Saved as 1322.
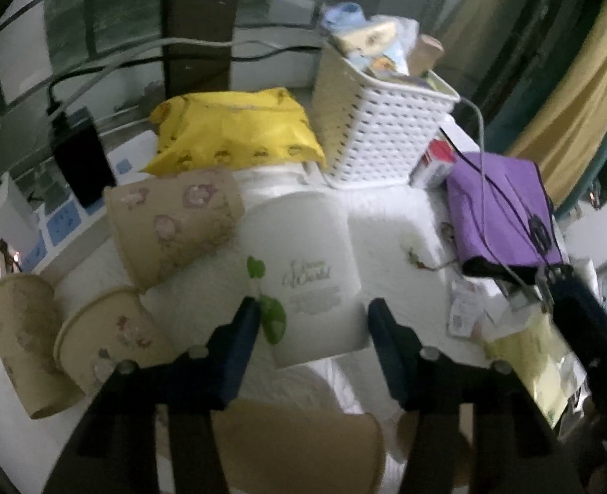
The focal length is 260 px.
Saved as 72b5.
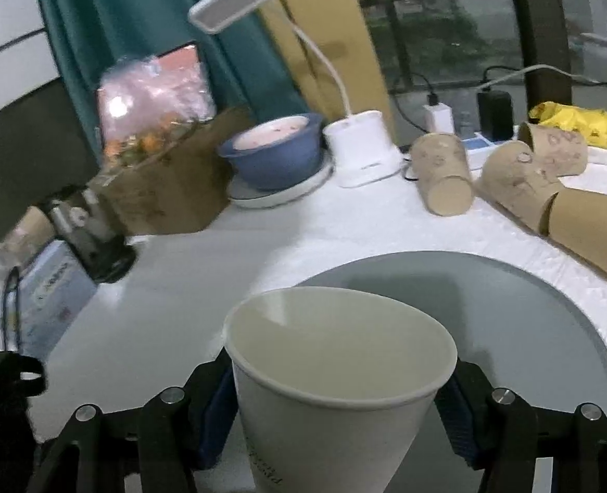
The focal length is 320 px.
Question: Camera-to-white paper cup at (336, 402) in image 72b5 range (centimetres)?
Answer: 5.7

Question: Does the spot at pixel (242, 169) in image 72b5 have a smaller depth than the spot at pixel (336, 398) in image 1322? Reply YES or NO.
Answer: NO.

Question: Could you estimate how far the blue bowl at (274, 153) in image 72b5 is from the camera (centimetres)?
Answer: 41.6

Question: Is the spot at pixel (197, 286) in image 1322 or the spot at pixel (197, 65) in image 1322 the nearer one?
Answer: spot at pixel (197, 286) in image 1322

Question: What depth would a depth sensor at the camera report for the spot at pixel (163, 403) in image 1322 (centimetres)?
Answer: 6.8

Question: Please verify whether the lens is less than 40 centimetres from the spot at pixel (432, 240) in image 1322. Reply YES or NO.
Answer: YES.

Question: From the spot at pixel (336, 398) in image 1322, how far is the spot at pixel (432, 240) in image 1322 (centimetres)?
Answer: 16.5

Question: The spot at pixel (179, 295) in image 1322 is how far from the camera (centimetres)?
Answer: 16.0

